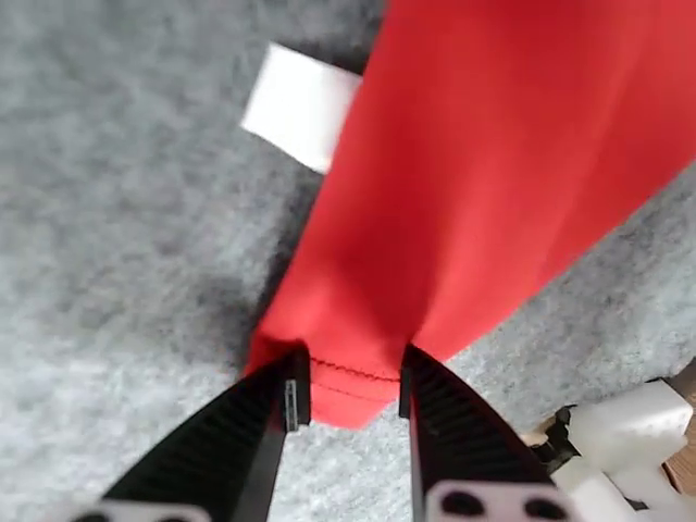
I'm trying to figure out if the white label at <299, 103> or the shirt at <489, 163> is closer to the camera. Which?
white label
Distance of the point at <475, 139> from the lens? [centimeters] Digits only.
11.0
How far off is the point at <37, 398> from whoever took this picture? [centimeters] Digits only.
11.3
